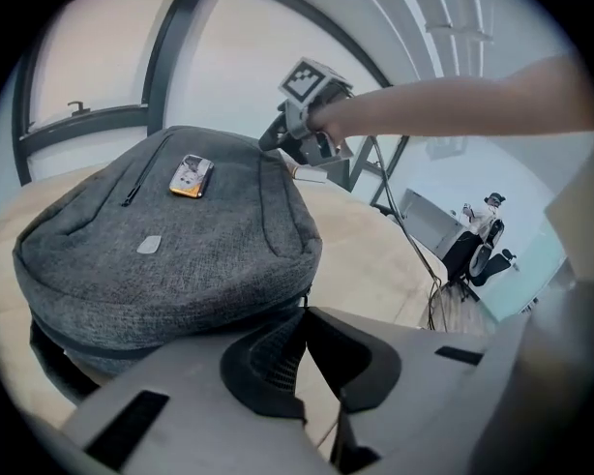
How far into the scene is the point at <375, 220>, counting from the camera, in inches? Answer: ~15.9 in.
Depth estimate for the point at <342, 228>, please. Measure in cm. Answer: ~28.5 cm.
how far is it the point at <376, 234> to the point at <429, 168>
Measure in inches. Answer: ~106.6 in.
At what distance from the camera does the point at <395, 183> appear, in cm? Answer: ~181.0 cm.
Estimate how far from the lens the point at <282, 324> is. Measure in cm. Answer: ~8.0 cm.
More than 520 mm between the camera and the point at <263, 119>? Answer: Yes.
